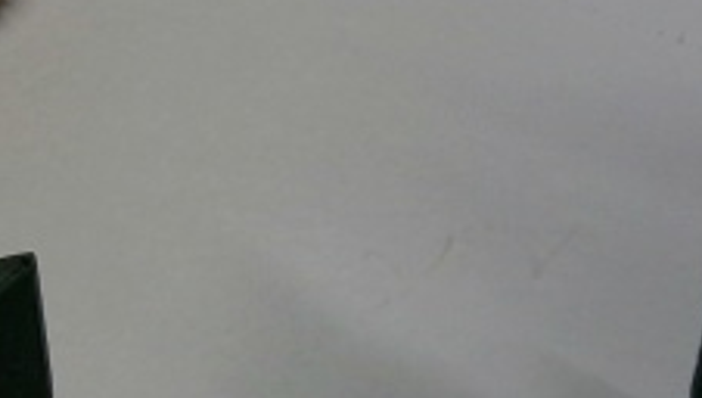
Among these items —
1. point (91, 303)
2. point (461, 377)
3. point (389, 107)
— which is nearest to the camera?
point (461, 377)

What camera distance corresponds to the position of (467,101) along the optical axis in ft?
0.555

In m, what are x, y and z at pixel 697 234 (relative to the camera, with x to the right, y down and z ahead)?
(0.068, 0.007, 0.138)

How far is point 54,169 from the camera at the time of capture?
0.178 meters

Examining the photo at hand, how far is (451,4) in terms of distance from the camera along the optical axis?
0.192m

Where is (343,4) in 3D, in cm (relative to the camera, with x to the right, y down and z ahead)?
(-0.3, -5.7, 20.0)

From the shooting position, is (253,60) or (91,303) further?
(253,60)

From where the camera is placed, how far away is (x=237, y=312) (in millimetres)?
143

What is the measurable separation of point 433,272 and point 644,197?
47 mm

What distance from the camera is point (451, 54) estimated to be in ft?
0.592

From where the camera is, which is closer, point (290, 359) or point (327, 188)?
point (290, 359)

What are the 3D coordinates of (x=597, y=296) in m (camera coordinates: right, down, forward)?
(0.047, 0.019, 0.133)

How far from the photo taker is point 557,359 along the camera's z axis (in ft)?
0.415

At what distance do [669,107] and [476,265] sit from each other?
2.37 inches

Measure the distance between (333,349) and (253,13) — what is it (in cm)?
11.4

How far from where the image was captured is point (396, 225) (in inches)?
5.91

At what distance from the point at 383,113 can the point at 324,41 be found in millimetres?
34

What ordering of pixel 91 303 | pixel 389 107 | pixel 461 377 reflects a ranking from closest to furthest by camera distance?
pixel 461 377 → pixel 91 303 → pixel 389 107

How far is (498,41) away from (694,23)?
46 mm

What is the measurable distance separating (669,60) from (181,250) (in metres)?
0.124

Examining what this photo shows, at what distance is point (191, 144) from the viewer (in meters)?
0.175

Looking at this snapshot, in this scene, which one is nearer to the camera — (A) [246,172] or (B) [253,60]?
(A) [246,172]

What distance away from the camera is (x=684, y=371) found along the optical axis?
122 mm
